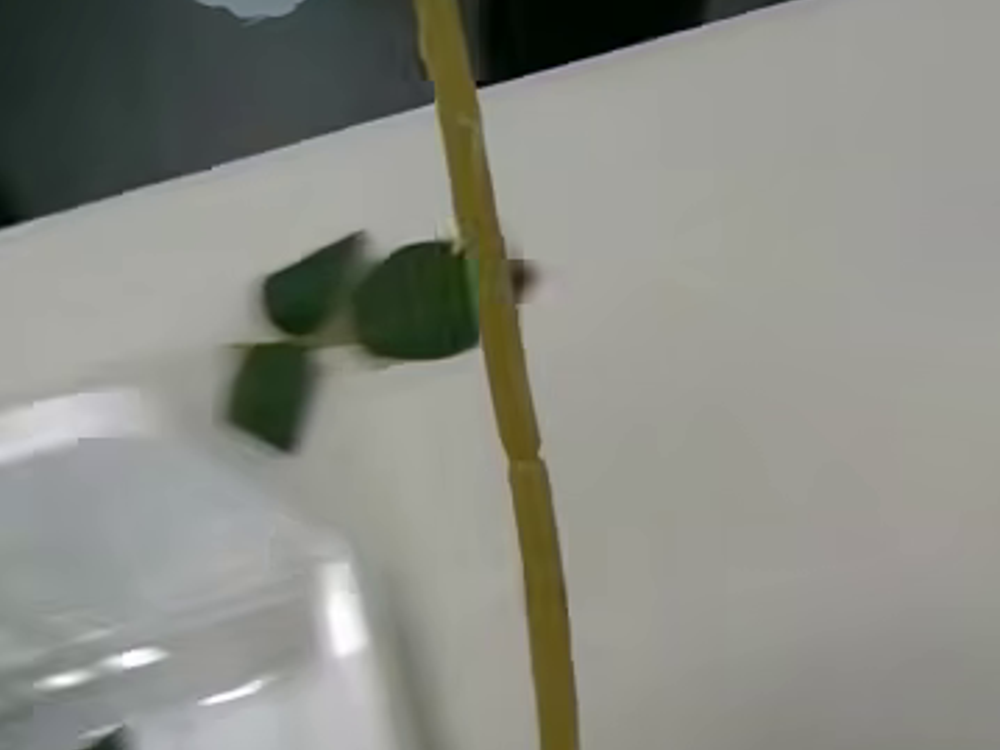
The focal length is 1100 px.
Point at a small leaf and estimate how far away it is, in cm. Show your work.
Location: (307, 294)
Edges: (267, 317), (361, 267)
Apparent size = sqrt((361 - 267)^2 + (317 - 267)^2) = 106 px
Physical size: about 4.0 cm
Depth = focal length * physical size / apparent size = 1100 * 4.0 / 106 = 41.5 cm
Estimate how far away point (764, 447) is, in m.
0.398
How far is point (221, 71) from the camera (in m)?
1.434
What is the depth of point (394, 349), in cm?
41.0
